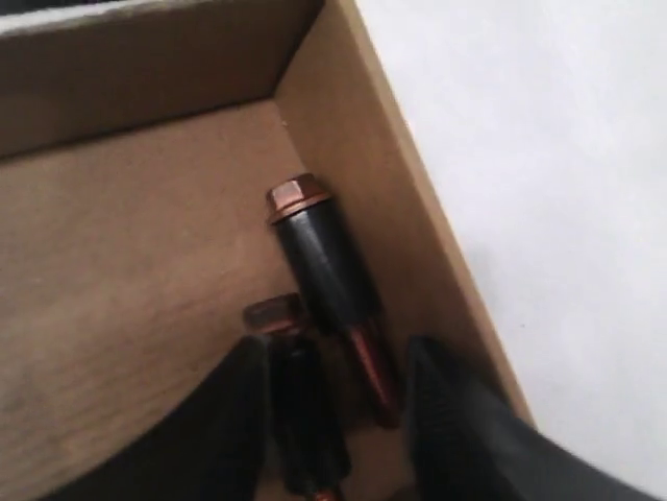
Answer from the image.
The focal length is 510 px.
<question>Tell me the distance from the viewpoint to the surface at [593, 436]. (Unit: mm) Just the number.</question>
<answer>176</answer>
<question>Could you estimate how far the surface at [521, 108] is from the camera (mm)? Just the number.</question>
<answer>194</answer>
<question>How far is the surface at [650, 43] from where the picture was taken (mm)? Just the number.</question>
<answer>226</answer>
